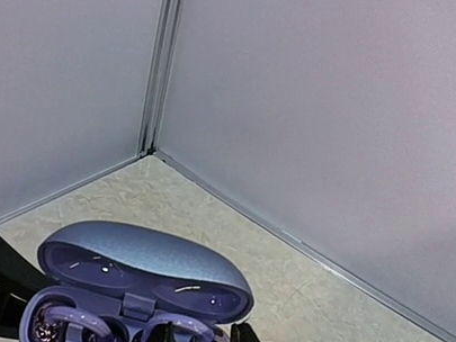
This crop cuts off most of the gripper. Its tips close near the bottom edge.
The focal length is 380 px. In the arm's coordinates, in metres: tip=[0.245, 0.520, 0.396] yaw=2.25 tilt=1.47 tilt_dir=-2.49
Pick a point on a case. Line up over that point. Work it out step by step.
Case: pixel (128, 273)
Going straight down, the gripper lands at: (200, 340)
Gap right in the image ≈ -0.021 m
Gap up in the image ≈ 0.014 m
Image right, in the arm's axes = (cos(yaw), sin(yaw)) = (cos(2.25), sin(2.25)) = (-0.628, 0.778)
Image up, in the arm's axes = (-sin(yaw), cos(yaw)) = (-0.778, -0.628)
Move = gap right × image right + gap up × image up = -0.021 × (-0.628, 0.778) + 0.014 × (-0.778, -0.628) = (0.002, -0.025) m
New position = tip + move = (0.245, 0.520) + (0.002, -0.025) = (0.247, 0.495) m
Length of the move = √(0.002² + (-0.025)²) = 0.025 m
Lined up before the move (within 0.02 m)? 0.025 ≥ 0.02, so no
